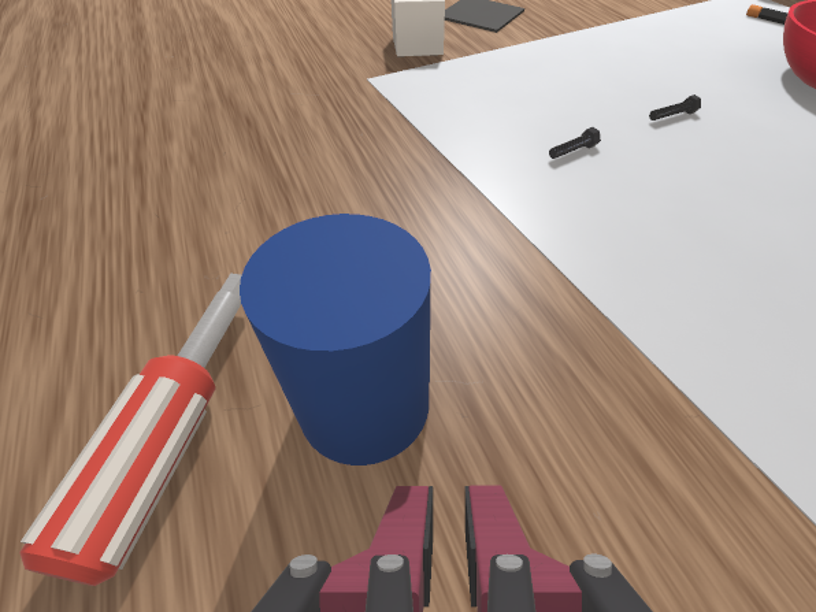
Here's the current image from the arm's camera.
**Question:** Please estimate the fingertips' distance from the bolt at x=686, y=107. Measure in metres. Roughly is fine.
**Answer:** ~0.29 m

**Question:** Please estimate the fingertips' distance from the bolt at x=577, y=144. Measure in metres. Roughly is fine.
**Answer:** ~0.22 m

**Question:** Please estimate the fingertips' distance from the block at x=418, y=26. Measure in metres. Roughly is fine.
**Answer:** ~0.33 m

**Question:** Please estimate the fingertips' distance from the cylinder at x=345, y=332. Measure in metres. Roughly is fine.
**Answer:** ~0.06 m

